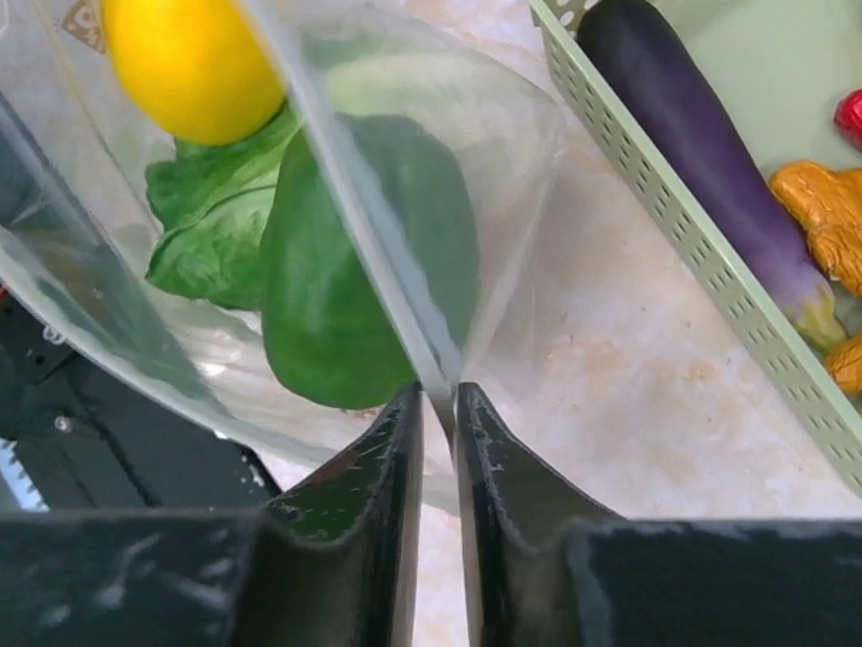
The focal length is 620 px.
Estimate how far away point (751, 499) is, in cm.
29.5
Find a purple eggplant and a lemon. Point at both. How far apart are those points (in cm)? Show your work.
Purple eggplant: pixel (630, 43), depth ≈ 29.0 cm
Lemon: pixel (194, 70), depth ≈ 18.4 cm
Offset across the image ≈ 17.0 cm
Depth offset = 29.0 - 18.4 = 10.6 cm
Straight-line distance = √(offset across the image² + depth offset²) = √(17.0² + 10.6²) = 20.0 cm
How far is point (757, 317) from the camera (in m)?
0.258
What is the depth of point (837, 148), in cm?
30.8
